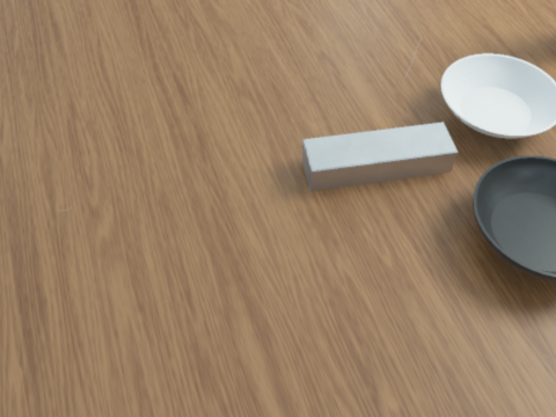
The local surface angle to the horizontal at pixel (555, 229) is 0°.
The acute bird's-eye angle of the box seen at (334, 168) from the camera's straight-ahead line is 80°.
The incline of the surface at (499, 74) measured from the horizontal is 44°.
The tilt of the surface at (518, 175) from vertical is 42°.
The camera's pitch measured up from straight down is 38°.
